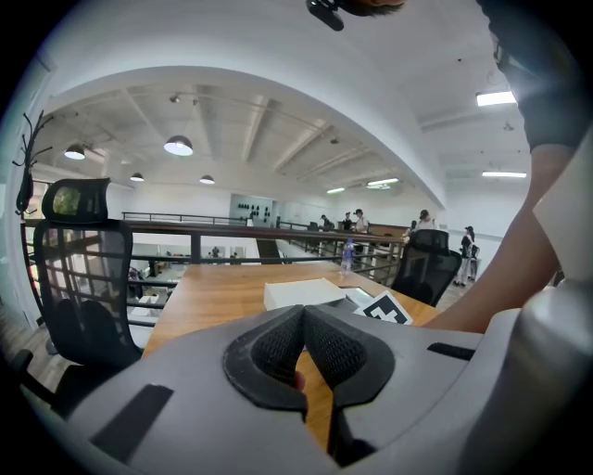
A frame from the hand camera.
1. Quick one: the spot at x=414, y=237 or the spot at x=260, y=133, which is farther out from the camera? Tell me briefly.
Probably the spot at x=260, y=133.
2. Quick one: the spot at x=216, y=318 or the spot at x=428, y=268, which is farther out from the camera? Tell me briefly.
Probably the spot at x=428, y=268.
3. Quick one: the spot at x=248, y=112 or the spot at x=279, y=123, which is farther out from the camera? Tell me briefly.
Probably the spot at x=279, y=123.
